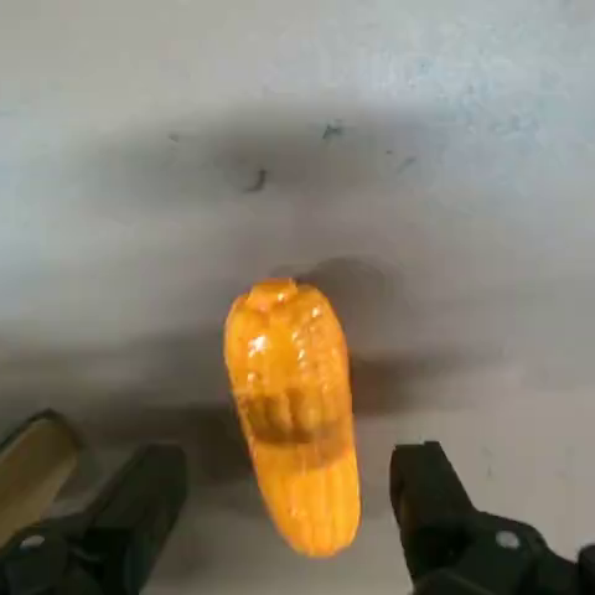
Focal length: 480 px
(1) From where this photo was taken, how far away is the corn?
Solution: 167 millimeters from the camera.
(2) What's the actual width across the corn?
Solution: 44 millimeters
